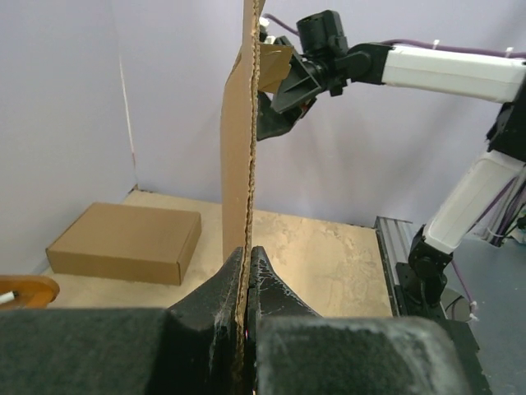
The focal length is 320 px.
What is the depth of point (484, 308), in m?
0.647
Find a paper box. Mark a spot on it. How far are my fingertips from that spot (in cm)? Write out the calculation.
Where the fingertips would meet: pixel (249, 254), depth ~ 14.8 cm
Paper box: pixel (119, 242), depth ~ 64.8 cm
Forward = object depth - fingertip depth = 64.8 - 14.8 = 50.0 cm
Right of the fingertips ~ -29.3 cm
Down from the fingertips ~ 6.1 cm
Distance = sqrt(forward**2 + right**2 + down**2) = sqrt(50.0**2 + (-29.3)**2 + 6.1**2) = 58.3 cm
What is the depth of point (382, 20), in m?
0.690
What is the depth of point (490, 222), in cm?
84.4
